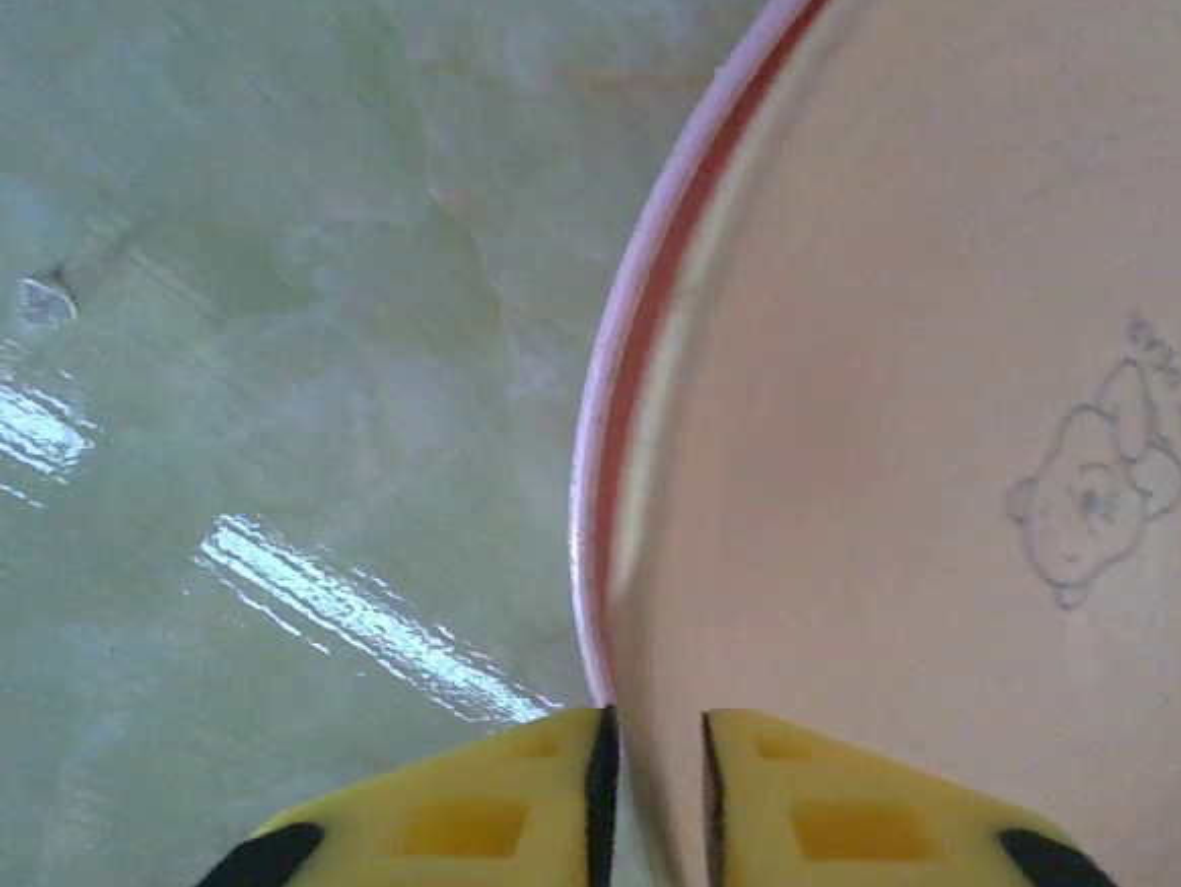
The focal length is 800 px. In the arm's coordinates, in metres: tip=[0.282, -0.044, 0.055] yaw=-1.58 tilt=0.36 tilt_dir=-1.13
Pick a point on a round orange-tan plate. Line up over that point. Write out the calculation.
Round orange-tan plate: pixel (914, 368)
Going straight down, the gripper lands at: (580, 545)
Gap right in the picture ~ 0.051 m
Gap up in the picture ~ 0.030 m
Picture right, in the arm's axes = (cos(yaw), sin(yaw)) = (cos(-1.58), sin(-1.58)) = (-0.009, -1.000)
Picture up, in the arm's axes = (-sin(yaw), cos(yaw)) = (1.000, -0.009)
Move = gap right * picture right + gap up * picture up = 0.051 * (-0.009, -1.000) + 0.030 * (1.000, -0.009) = (0.030, -0.051) m
Goal = tip + move = (0.282, -0.044) + (0.030, -0.051) = (0.312, -0.095) m
Distance to move = sqrt(0.030**2 + (-0.051)**2) = 0.059 m
Lined up already (within 0.02 m)? 0.059 >= 0.02, so no
